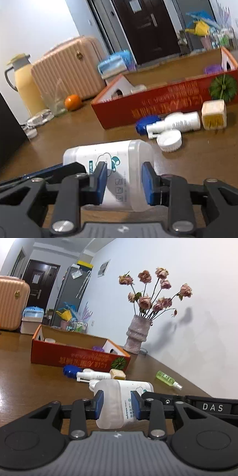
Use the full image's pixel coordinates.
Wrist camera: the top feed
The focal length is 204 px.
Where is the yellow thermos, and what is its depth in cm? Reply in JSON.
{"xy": [26, 83], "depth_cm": 83.3}
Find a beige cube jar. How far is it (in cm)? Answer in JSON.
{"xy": [213, 114], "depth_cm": 30.4}
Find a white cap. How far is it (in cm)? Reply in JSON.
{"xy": [169, 140], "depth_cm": 31.7}
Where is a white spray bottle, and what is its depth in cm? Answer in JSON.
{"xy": [175, 124], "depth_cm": 34.1}
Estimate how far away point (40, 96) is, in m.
0.87
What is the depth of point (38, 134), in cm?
67.4
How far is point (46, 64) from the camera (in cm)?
76.0
